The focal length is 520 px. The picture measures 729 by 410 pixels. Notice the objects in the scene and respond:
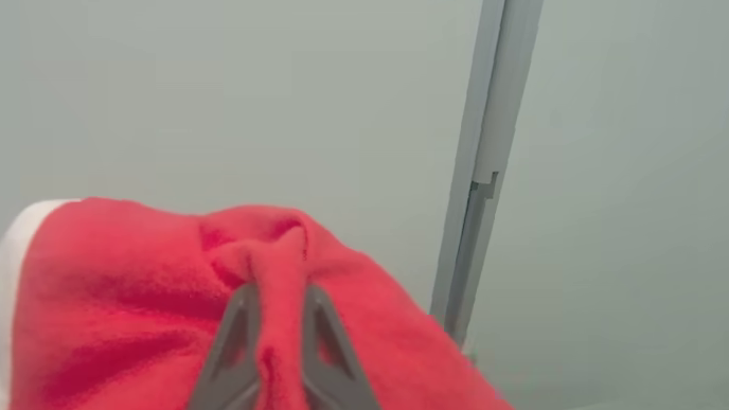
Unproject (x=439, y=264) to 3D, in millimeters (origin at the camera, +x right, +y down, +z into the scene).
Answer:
(92, 76, 675)

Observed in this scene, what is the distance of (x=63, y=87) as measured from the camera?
434mm

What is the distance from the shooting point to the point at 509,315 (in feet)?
2.50

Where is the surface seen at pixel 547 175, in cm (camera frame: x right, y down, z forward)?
(22.4, -3.5, 69.2)

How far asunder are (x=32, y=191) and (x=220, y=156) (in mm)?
179

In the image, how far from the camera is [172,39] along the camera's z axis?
46.1cm

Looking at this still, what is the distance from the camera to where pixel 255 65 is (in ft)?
1.64

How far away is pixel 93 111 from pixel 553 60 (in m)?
0.49

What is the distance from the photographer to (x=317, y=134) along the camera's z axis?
547 mm

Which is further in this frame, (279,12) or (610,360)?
(610,360)

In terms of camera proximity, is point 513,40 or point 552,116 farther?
point 552,116

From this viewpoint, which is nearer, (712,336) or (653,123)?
(653,123)

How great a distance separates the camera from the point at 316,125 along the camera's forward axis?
0.54 m

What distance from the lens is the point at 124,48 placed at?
44.6 cm

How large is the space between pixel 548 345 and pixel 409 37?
0.52 metres

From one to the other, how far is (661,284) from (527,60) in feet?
1.47

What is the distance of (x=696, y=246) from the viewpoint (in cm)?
83.8
